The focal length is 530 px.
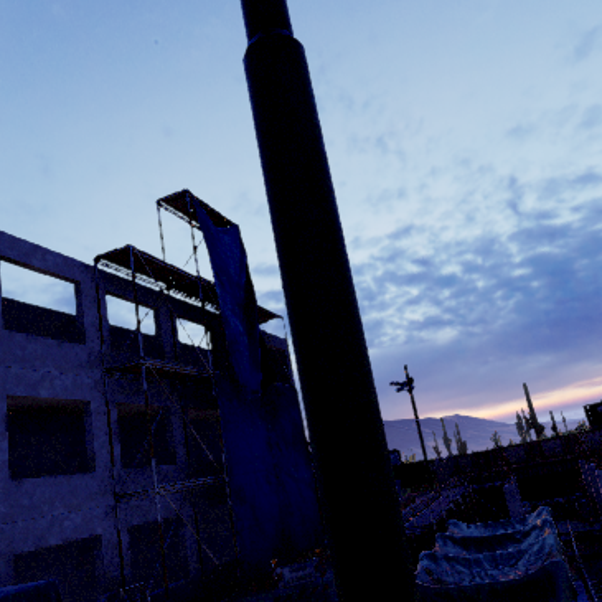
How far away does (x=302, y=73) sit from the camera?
2778 mm

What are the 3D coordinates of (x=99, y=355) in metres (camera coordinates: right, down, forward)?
(-6.56, 1.85, 17.73)

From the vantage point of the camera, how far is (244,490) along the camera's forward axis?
2004cm

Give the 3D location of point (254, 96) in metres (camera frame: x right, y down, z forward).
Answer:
(-0.22, -1.02, 2.78)

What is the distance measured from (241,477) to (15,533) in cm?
851

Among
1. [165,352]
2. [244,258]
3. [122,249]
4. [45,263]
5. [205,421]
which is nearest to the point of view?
[45,263]

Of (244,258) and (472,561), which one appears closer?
(472,561)

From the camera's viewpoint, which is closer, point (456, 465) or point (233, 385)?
point (233, 385)

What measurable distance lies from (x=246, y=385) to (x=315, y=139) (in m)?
19.5

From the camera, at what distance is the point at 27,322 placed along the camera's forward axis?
20.6 metres

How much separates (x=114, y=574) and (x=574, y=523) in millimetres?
32783

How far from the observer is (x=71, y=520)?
14.7 m

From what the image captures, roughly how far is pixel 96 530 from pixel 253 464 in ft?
23.2

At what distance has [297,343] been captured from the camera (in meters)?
2.38

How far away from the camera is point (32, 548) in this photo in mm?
13412

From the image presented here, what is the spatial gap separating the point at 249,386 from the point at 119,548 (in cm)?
798

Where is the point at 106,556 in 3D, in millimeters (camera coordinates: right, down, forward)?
(-5688, 7564, 15393)

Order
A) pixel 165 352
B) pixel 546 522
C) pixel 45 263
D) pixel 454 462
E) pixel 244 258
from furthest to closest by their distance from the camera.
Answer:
pixel 454 462 > pixel 244 258 > pixel 165 352 > pixel 45 263 > pixel 546 522

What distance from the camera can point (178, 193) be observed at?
76.1 feet

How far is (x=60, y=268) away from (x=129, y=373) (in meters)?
4.06

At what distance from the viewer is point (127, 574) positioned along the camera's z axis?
15.9 m

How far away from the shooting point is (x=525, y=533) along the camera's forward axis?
995 centimetres
